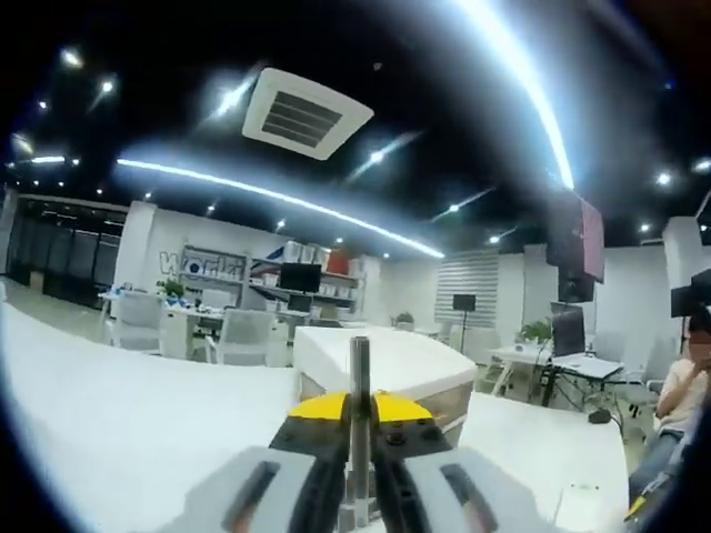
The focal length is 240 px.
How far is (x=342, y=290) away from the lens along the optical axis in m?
5.756

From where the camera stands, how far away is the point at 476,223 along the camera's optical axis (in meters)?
3.789

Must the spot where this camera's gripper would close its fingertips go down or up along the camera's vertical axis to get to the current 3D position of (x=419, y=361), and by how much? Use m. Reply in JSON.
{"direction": "down", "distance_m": 0.054}

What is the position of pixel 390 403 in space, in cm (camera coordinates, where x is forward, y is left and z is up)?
(9.2, -1.3, -5.3)

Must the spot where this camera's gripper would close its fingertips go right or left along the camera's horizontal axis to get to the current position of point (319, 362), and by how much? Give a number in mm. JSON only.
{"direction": "left", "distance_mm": 42}

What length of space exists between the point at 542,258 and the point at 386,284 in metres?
3.989

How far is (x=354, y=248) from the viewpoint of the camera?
595.1 cm

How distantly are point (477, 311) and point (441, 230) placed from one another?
1904mm

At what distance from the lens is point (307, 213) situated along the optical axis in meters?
4.361

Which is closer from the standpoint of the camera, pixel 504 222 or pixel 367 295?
pixel 504 222

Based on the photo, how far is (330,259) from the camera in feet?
18.284

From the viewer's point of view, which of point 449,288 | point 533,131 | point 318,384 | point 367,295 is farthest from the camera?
point 367,295

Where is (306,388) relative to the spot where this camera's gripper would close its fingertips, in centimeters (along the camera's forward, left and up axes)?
(13.7, 6.4, -8.0)

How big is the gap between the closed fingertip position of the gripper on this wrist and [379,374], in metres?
0.112

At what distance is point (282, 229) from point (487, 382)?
4944 millimetres

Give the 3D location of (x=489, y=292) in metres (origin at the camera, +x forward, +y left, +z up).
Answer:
(4.475, -2.758, -0.231)

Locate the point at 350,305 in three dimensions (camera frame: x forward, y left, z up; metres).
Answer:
(5.836, 0.244, -0.603)

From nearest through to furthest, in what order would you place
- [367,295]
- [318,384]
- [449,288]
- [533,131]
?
[318,384] → [533,131] → [449,288] → [367,295]

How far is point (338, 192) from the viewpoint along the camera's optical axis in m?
3.414

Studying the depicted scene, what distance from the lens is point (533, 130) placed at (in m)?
1.443

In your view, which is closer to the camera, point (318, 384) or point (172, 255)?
point (318, 384)

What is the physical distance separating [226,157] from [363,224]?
104.28 inches

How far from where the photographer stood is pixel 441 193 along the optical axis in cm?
308.1

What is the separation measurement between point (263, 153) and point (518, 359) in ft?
12.004

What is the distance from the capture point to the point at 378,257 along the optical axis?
6233mm

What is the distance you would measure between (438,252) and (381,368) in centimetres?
529.2

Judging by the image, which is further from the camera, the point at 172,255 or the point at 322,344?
the point at 172,255
